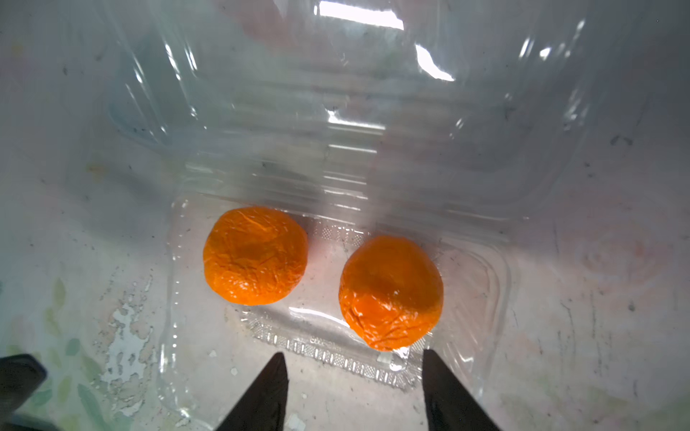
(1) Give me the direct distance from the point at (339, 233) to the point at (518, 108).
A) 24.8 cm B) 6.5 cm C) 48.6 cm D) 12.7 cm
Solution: D)
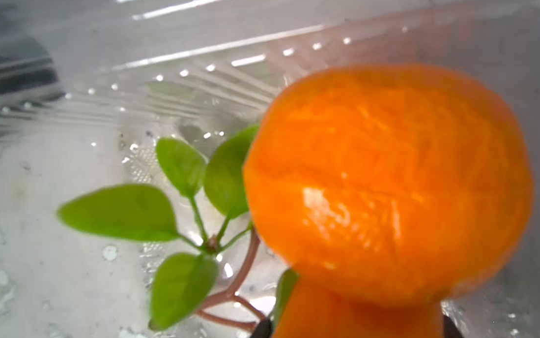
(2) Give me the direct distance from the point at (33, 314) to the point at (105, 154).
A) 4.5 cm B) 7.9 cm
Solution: B)
